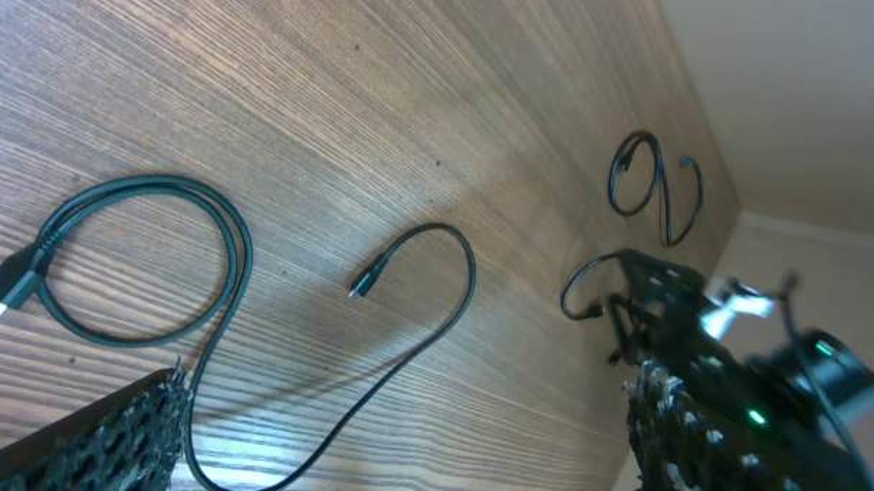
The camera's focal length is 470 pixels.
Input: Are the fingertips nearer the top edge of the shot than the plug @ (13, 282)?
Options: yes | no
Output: no
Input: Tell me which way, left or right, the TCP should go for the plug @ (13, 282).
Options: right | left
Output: left
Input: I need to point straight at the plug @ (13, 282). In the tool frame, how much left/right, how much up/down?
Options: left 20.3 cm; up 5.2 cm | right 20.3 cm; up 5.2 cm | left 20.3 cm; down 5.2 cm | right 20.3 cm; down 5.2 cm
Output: left 20.3 cm; down 5.2 cm
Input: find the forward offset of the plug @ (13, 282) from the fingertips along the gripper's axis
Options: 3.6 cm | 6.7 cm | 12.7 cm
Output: 12.7 cm
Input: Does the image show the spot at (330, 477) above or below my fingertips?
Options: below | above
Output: below
